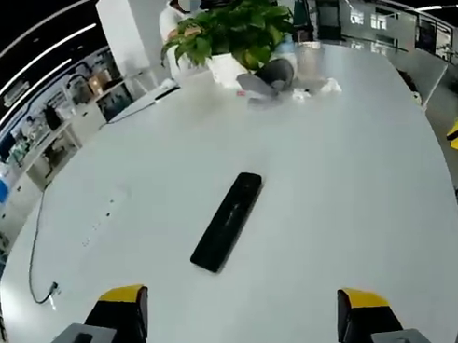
**Question:** To touch the plant, would the camera have to travel farther than the long black remote control is from it?
**Answer:** Yes

**Question:** Suppose a depth-based mist overlay is applied to the picture. Which of the plant or the long black remote control would be hidden less by the mist?
**Answer:** The long black remote control

**Question:** Rotating the picture 90 degrees counterclockwise, which would sit farther left, the plant or the long black remote control?
**Answer:** The plant

